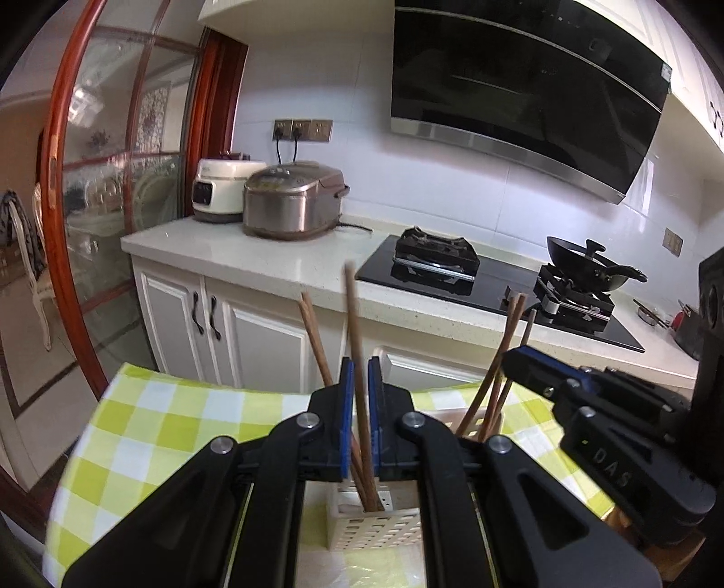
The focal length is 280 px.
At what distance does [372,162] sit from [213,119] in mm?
768

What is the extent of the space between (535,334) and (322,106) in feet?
3.401

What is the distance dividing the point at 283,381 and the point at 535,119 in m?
1.053

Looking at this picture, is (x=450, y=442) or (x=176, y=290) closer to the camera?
(x=450, y=442)

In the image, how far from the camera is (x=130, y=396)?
0.956 feet

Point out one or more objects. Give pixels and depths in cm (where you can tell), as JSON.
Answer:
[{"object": "brown chopstick", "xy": [352, 317]}, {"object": "white counter", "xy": [254, 258], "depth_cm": 60.2}, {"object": "black gas hob", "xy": [435, 258], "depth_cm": 66.1}, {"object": "green-checked tablecloth", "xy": [159, 430], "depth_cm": 26.4}, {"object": "wok", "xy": [584, 258], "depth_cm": 53.9}, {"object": "red-framed glass door", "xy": [59, 181]}]

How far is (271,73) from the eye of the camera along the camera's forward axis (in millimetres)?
860

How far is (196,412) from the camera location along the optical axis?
0.311 metres

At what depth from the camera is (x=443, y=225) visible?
971mm

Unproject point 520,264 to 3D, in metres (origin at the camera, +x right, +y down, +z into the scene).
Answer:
(0.600, -0.127, 0.926)

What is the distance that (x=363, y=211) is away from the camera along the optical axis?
102.6 cm

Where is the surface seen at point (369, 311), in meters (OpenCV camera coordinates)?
(0.015, 0.025, 0.498)

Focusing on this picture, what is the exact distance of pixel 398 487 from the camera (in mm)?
260

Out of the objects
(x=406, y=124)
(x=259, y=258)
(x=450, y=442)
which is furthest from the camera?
(x=406, y=124)

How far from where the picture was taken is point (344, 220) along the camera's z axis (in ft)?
3.361

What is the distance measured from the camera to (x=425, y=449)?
65 mm

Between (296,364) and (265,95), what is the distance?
108.8 centimetres
